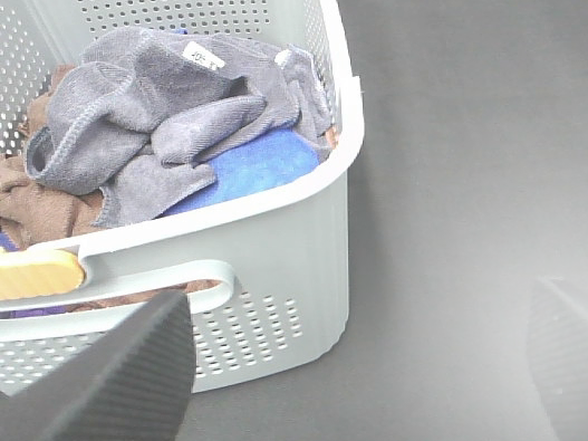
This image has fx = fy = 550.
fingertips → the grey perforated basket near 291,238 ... 0.13 m.
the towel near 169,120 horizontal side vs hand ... Left.
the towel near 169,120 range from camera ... 0.40 m.
